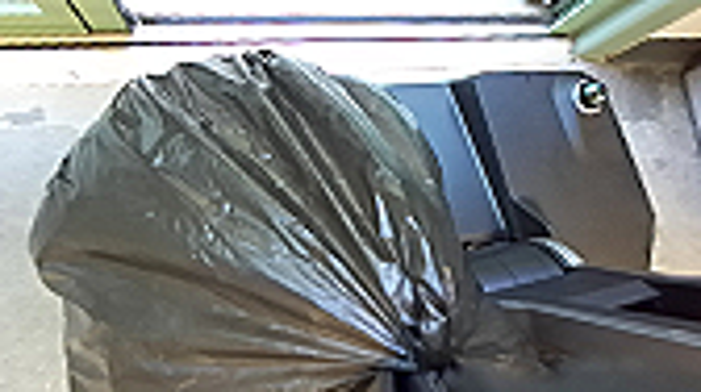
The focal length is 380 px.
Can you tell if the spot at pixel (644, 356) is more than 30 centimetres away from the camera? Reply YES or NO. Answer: NO.
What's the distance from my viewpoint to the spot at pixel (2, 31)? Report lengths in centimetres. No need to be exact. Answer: 67 centimetres.
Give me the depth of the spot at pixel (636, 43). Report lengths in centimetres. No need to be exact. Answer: 94 centimetres.
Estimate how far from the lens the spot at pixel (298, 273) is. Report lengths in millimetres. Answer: 130 millimetres.
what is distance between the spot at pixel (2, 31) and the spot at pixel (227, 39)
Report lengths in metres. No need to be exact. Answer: 0.38 metres.
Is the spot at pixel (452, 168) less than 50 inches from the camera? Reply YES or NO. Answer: YES.
